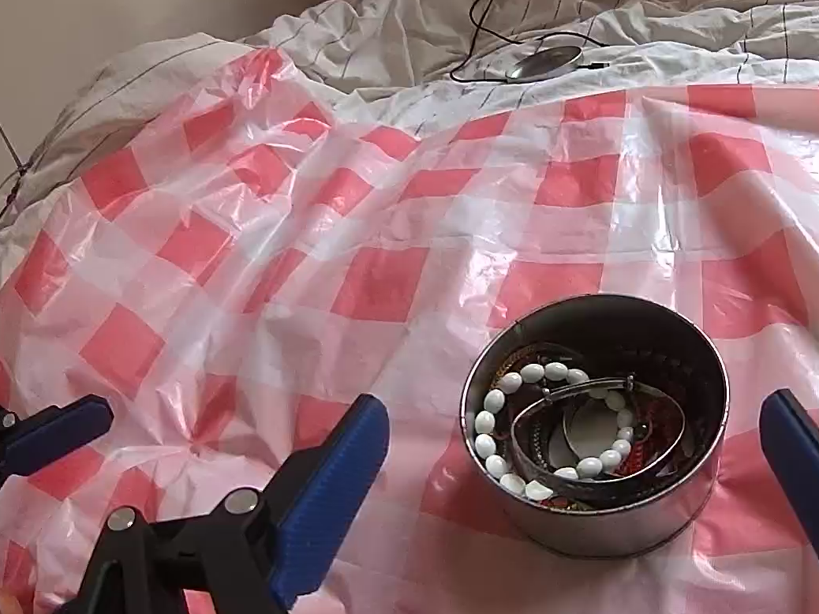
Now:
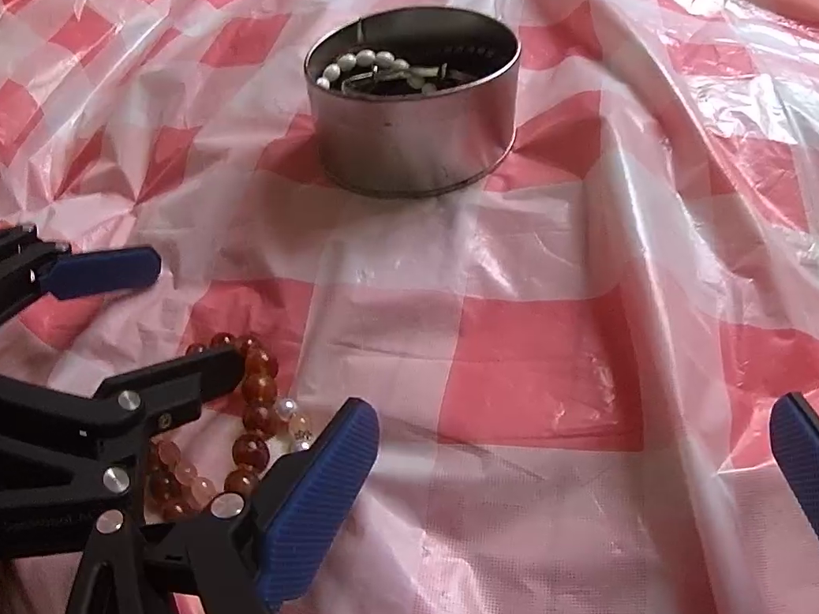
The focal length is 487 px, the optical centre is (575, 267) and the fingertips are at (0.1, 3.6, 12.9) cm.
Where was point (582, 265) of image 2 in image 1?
out of view
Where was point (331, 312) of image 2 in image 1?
out of view
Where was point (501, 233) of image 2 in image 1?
out of view
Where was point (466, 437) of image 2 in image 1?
out of view
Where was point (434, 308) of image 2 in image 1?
out of view
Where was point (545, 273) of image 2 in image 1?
out of view
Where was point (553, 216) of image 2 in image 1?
[769, 595]
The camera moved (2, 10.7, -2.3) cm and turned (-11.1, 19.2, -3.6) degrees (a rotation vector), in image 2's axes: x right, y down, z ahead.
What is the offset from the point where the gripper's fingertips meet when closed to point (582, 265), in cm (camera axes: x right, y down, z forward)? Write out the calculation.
In image 1: out of view, so can't triangulate
Estimated depth ≈ 17.0 cm
Right of the camera = (x − centre x) × depth ÷ focal length = (582 − 575) × 17.0 ÷ 487 = 0.2 cm
Down from the camera = (y − centre y) × depth ÷ focal length = (265 − 267) × 17.0 ÷ 487 = -0.1 cm
Offset = (right, down, depth) − fingertips = (0.2, -0.1, 17.0) − (0.1, 3.6, 12.9) = (0.1, -3.7, 4.1) cm
Between the fingers? no
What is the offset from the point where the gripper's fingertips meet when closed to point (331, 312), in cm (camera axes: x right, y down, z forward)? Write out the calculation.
In image 1: out of view, so can't triangulate
Estimated depth ≈ 15.2 cm
Right of the camera ≈ -8.4 cm
Down from the camera ≈ 1.5 cm
Offset = (right, down, depth) − fingertips = (-8.4, 1.5, 15.2) − (0.1, 3.6, 12.9) = (-8.5, -2.1, 2.3) cm
Between the fingers? no
